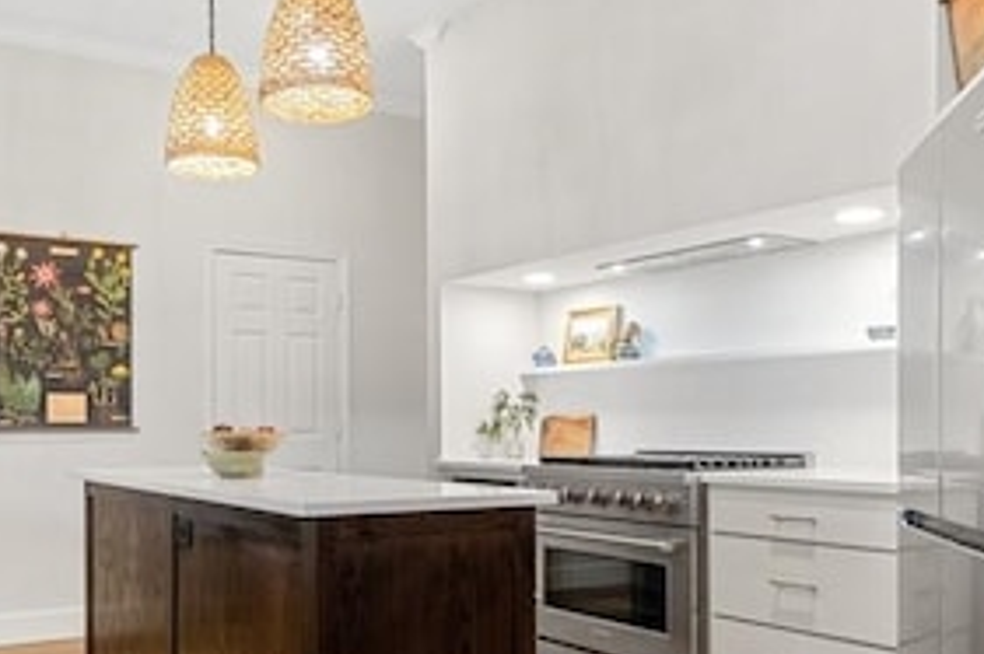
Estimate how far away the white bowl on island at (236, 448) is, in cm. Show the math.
Endpoints: (202, 449), (274, 449)
Physical size ~ 20.3 cm
Size in the image = 274 - 202 = 72 px
Focal length ~ 1050 px
Distance = focal length * physical size / size in the image = 1050 * 20.3 / 72 = 296.0 cm
